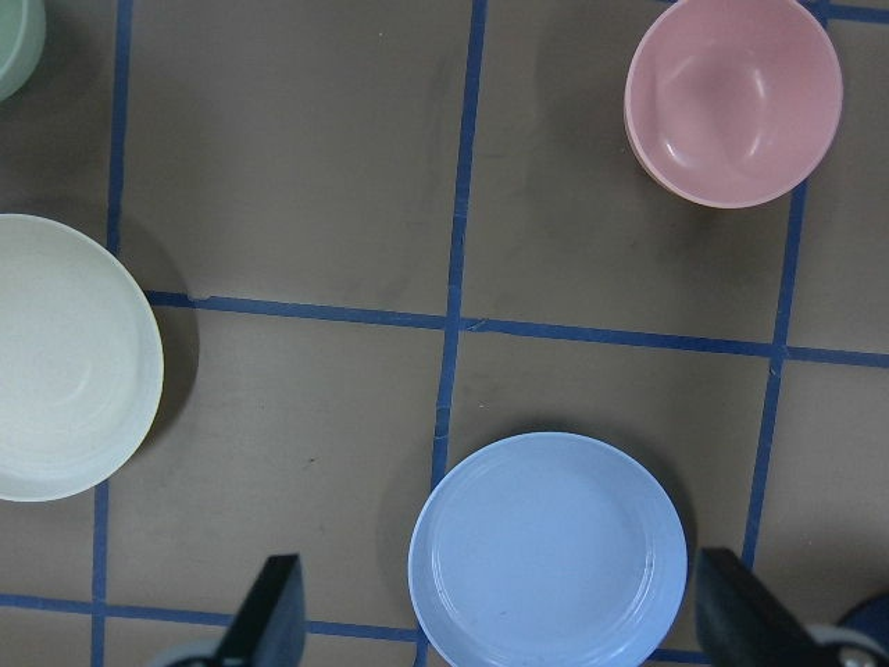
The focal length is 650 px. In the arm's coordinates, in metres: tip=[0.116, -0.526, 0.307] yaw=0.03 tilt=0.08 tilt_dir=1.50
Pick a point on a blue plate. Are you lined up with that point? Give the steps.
Blue plate: pixel (549, 552)
Spot straight below the gripper: (462, 396)
Offset right in the picture ≈ 0.062 m
Offset up in the picture ≈ -0.118 m
Picture right, in the arm's axes = (cos(yaw), sin(yaw)) = (cos(0.03), sin(0.03)) = (1.000, 0.030)
Picture up, in the arm's axes = (-sin(yaw), cos(yaw)) = (-0.030, 1.000)
Move = offset right × picture right + offset up × picture up = 0.062 × (1.000, 0.030) + (-0.118) × (-0.030, 1.000) = (0.066, -0.116) m
Goal = tip + move = (0.116, -0.526) + (0.066, -0.116) = (0.182, -0.642) m
Distance to move = √(0.066² + (-0.116)²) = 0.133 m
Lined up (within 0.02 m)? 0.133 ≥ 0.02, so no
